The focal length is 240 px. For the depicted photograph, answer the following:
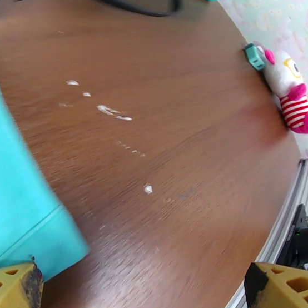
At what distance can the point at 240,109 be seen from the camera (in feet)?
1.01

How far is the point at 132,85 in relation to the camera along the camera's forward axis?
0.636 ft

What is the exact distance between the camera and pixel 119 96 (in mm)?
182

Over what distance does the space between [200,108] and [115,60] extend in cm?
10.4

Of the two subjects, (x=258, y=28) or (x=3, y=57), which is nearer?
(x=3, y=57)

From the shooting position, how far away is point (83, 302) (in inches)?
4.57

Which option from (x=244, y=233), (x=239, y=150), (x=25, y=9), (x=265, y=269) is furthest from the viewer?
(x=239, y=150)

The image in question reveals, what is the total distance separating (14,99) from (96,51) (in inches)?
3.35

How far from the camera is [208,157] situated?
22.7 centimetres

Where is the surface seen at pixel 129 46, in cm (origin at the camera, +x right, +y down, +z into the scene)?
(-2.3, -10.3, 20.8)

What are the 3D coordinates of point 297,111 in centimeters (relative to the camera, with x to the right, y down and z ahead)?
(28.4, -8.5, 39.2)

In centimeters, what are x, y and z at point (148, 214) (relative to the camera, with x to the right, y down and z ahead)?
(-0.4, 4.3, 16.6)

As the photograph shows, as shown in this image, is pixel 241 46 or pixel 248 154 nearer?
pixel 248 154

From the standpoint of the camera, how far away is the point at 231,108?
28.8cm

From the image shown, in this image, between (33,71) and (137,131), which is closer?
(33,71)

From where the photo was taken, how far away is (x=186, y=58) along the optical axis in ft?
0.85

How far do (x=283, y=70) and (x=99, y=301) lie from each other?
456mm

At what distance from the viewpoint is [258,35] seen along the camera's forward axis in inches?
20.17

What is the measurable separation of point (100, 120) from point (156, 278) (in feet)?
0.40

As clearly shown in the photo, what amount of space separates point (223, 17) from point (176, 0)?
16.2 centimetres

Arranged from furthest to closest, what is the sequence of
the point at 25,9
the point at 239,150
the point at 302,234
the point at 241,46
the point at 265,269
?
the point at 241,46 → the point at 302,234 → the point at 239,150 → the point at 25,9 → the point at 265,269

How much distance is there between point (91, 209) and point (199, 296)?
0.398ft

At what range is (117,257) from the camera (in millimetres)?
141
